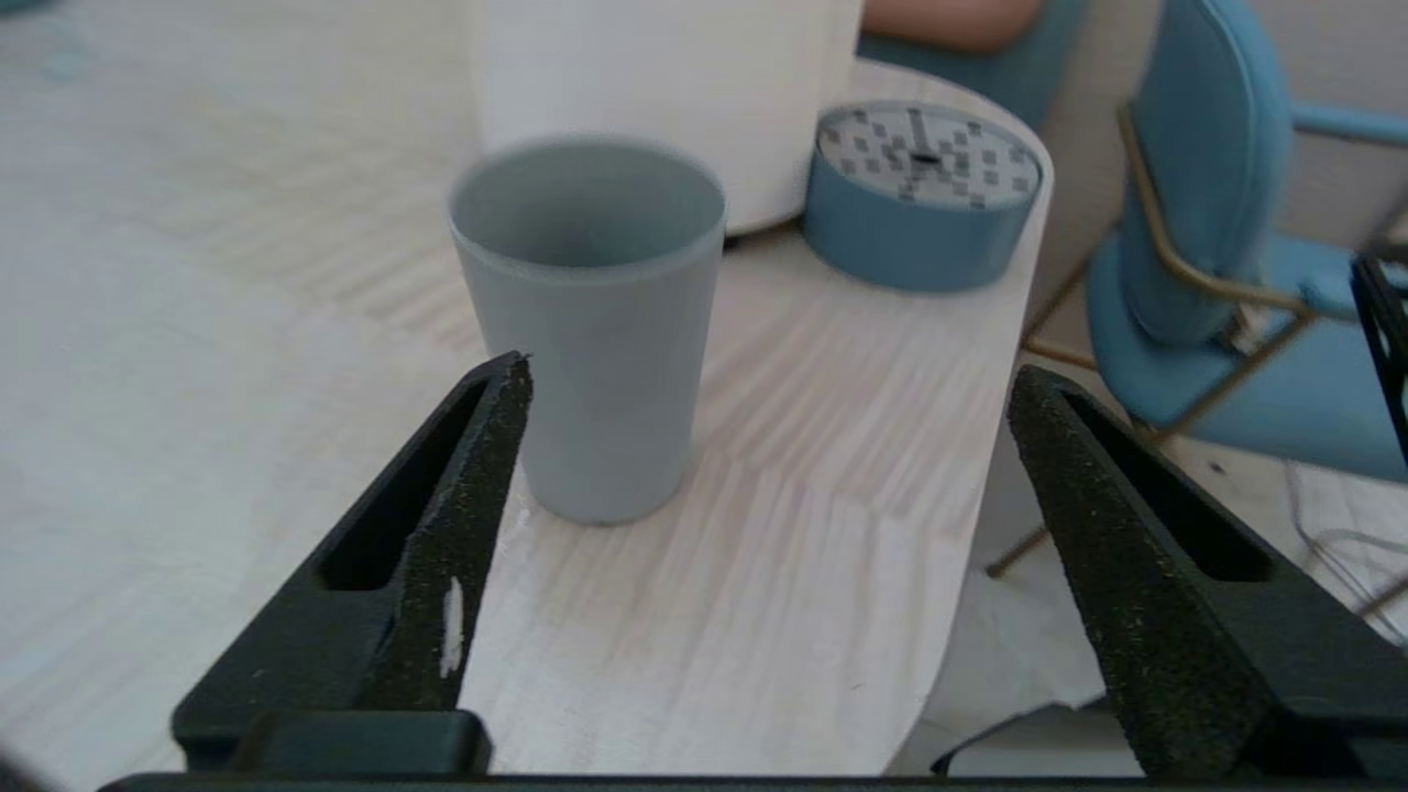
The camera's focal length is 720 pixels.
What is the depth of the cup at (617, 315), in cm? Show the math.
Physical span: about 13.2 cm
Opposite edges: (565, 137), (670, 496)
Span in the image = sqrt((670 - 565)^2 + (496 - 137)^2) = 374 px
Depth = focal length * physical span / span in the image = 720 * 13.2 / 374 = 25.4 cm
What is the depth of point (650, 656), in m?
0.234
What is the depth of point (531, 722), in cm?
21.6
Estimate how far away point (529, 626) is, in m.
0.239
